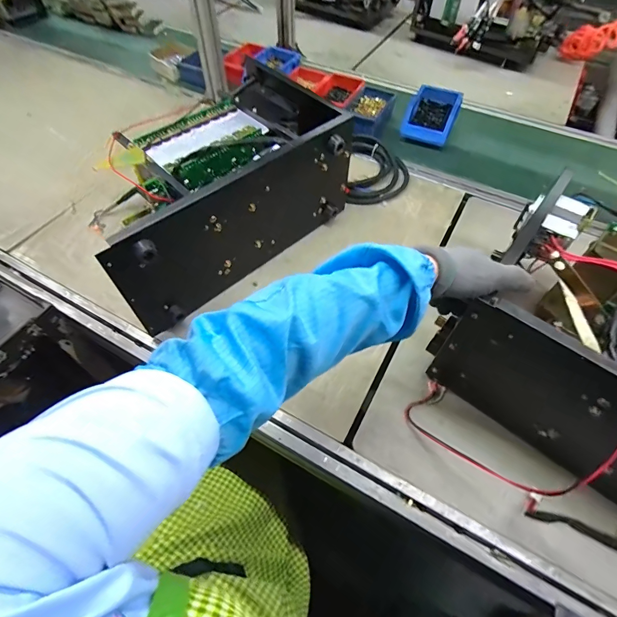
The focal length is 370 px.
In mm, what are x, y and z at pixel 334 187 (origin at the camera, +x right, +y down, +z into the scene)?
(49, -227, 697)

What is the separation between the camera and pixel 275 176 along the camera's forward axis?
1.850 feet

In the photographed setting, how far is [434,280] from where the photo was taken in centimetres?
36.9

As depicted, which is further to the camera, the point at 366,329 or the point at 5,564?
the point at 366,329

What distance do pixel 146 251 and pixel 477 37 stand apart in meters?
1.172

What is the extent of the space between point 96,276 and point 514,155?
98.4 centimetres

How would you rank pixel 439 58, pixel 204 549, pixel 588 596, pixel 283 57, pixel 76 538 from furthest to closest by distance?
pixel 439 58
pixel 283 57
pixel 204 549
pixel 588 596
pixel 76 538

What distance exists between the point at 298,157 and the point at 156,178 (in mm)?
219

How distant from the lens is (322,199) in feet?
2.260

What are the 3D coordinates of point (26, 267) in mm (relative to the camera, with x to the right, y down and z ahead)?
(-532, -76, 702)

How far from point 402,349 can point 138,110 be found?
111.4 centimetres

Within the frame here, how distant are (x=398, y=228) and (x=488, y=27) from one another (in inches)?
31.83

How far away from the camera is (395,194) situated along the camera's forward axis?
2.617ft

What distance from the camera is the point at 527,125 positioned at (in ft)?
3.247

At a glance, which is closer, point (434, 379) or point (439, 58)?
point (434, 379)

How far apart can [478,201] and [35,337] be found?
87.7 cm

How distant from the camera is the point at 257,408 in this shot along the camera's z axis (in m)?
0.268

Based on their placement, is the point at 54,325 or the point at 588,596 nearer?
the point at 588,596

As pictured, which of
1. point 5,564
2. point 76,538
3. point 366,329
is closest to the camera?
point 5,564

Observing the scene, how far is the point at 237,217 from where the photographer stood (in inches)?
21.96

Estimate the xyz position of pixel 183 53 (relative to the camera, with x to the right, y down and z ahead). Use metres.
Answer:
(-0.366, -0.744, 1.086)

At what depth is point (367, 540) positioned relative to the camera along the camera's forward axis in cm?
67.9

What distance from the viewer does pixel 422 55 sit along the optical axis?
1.154 m
